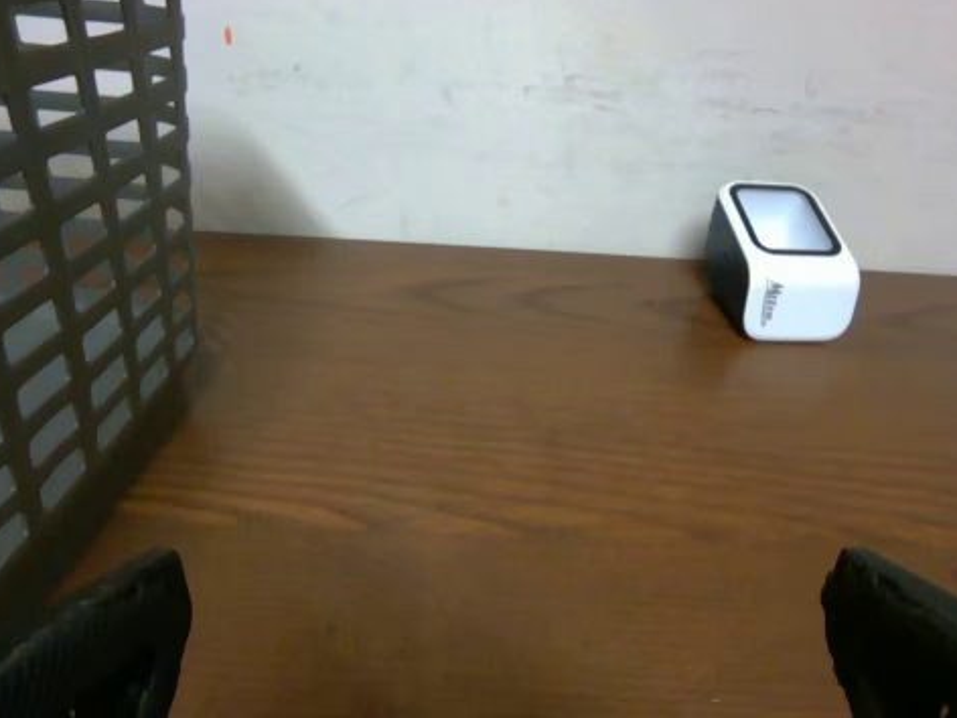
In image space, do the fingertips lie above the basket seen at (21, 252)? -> no
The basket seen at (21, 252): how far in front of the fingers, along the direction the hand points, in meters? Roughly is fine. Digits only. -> 0.15
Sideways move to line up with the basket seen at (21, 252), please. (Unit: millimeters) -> left: 166
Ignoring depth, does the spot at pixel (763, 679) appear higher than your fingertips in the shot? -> no
